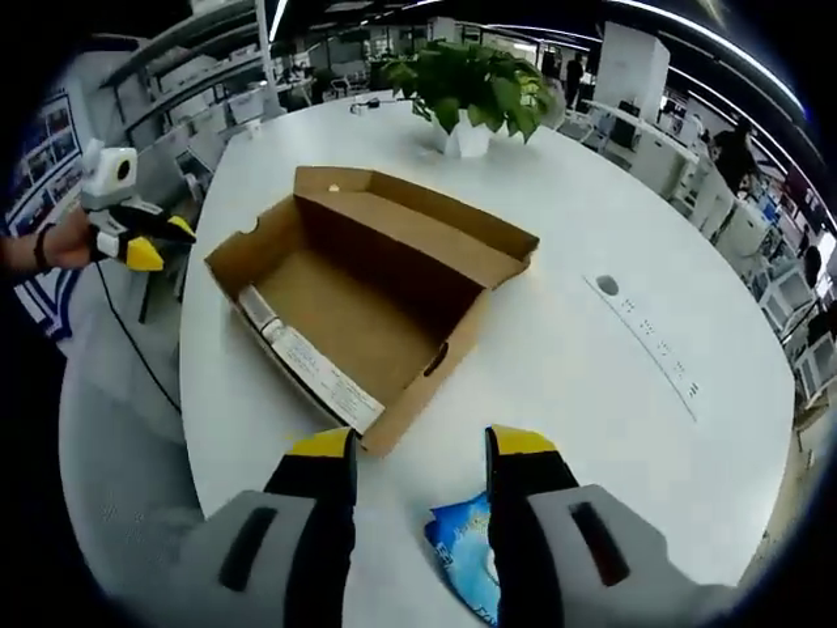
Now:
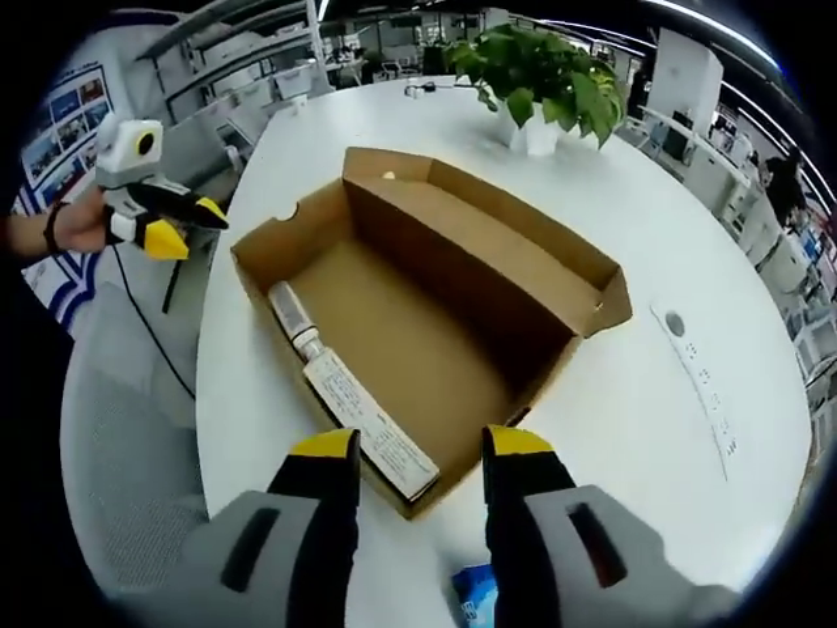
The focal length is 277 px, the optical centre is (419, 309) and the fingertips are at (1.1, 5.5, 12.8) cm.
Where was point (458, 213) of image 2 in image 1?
[394, 214]
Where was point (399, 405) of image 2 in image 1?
[348, 361]
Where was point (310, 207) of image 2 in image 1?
[269, 220]
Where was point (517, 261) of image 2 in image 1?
[441, 243]
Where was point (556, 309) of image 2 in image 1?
[469, 272]
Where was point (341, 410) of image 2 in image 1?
[303, 369]
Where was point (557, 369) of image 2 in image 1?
[470, 314]
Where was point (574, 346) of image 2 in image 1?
[484, 296]
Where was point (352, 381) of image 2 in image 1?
[309, 347]
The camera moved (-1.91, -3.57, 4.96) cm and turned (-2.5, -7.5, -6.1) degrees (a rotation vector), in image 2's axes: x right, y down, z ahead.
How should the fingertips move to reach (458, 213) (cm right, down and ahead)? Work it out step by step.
In image 1: (394, 214)
Lens distortion: too large to triangulate
Depth by eye ≈ 29.0 cm
Right of the camera ≈ 4.3 cm
Down from the camera ≈ -10.6 cm
From the fingertips = (right, down, depth) − fingertips = (4.3, -10.6, 29.0) − (1.1, 5.5, 12.8) = (3.2, -16.1, 16.2) cm
Between the fingers? no
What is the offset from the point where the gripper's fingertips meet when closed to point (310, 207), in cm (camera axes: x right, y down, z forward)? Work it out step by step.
In image 1: (269, 220)
Lens distortion: too large to triangulate
Depth by eye ≈ 27.6 cm
Right of the camera ≈ -12.1 cm
Down from the camera ≈ -11.4 cm
From the fingertips = (right, down, depth) − fingertips = (-12.1, -11.4, 27.6) − (1.1, 5.5, 12.8) = (-13.2, -16.9, 14.8) cm
Between the fingers? no
